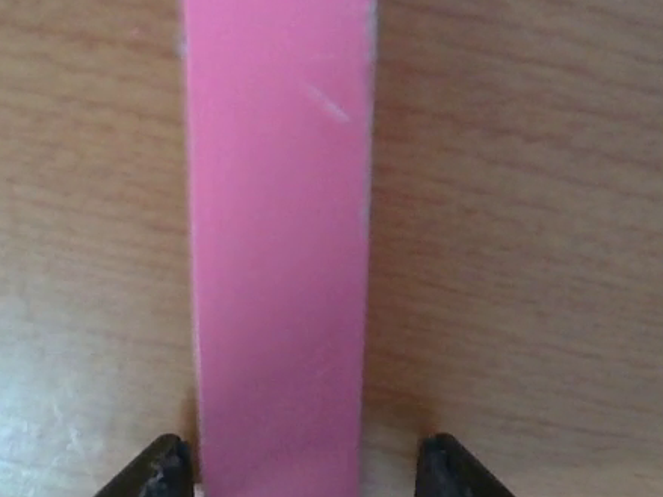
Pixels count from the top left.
which farther the surface at (248,121) vs the surface at (393,416):
The surface at (393,416)
the surface at (536,33) depth:
8.2 cm
depth to the surface at (302,463):
8.5 cm
estimated depth of the surface at (553,361):
9.3 cm
camera range to the surface at (129,65):
8.1 cm
